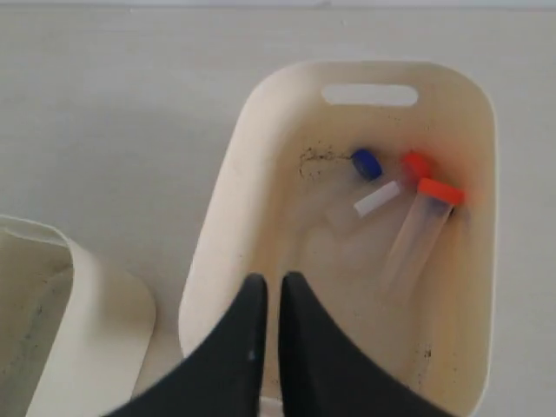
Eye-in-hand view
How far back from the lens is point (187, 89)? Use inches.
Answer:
I'd estimate 21.5 in.
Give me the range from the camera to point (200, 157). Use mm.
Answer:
It's roughly 494 mm from the lens.
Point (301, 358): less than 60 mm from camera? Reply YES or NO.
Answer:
NO
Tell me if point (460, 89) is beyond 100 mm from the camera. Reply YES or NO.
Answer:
YES
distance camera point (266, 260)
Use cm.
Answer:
Approximately 40.1 cm.
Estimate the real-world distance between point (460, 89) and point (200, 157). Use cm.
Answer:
That's roughly 29.0 cm.
